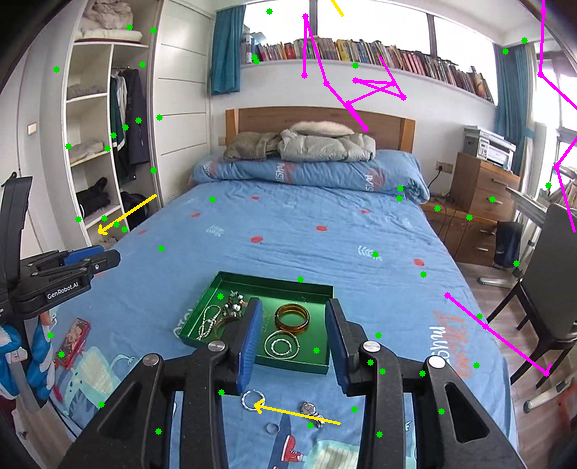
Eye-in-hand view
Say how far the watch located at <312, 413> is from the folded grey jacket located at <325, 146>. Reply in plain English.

Straight-line distance, the watch located at <312, 413> to the folded grey jacket located at <325, 146>: 50.8 in.

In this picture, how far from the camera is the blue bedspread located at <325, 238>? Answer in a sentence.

The estimated depth of the blue bedspread located at <325, 238> from the camera is 30.9 in.

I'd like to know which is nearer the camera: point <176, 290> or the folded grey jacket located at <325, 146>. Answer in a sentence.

In the comparison between point <176, 290> and the folded grey jacket located at <325, 146>, the closer to the camera is point <176, 290>.

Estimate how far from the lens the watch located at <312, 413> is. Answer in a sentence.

The z-distance from the camera to the watch located at <312, 413> is 11.3 in.

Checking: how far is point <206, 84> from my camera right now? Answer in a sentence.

The camera depth at point <206, 84> is 59.6 in.

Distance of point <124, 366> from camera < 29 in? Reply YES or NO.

YES

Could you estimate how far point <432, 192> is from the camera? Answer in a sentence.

In camera coordinates, point <432, 192> has a depth of 64.0 in.

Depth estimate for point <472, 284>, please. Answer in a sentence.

The camera is separated from point <472, 284> by 49.5 in.

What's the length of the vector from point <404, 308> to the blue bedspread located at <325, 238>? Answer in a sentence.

The estimated distance from the blue bedspread located at <325, 238> to point <404, 308> is 15.1 in.

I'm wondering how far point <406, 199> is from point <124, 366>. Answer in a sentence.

Taking depth into account, point <124, 366> and point <406, 199> are 59.2 in apart.

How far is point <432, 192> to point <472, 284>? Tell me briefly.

Straight-line distance, point <432, 192> to point <472, 284>: 33.6 in.

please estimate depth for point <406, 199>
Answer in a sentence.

Point <406, 199> has a depth from the camera of 48.4 in.

